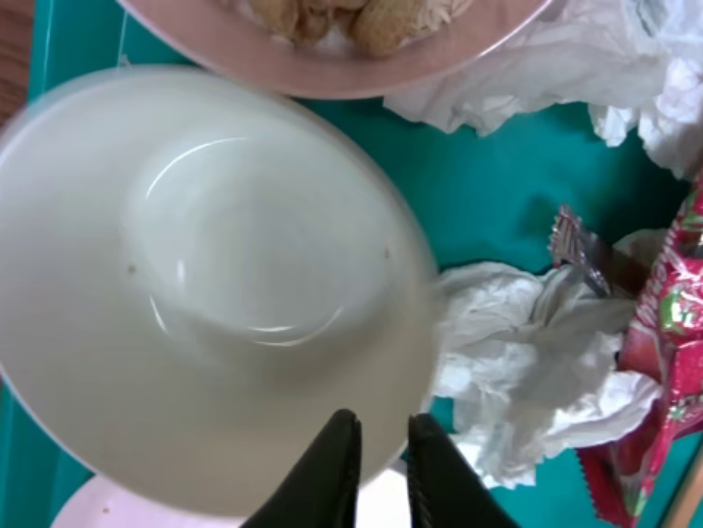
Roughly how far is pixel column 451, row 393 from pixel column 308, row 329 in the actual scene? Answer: 52 millimetres.
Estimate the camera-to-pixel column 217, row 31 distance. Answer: 119 millimetres.
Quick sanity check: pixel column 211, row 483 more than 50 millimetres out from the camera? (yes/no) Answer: Yes.
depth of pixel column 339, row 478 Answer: 66 millimetres.
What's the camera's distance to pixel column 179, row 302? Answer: 145 millimetres.
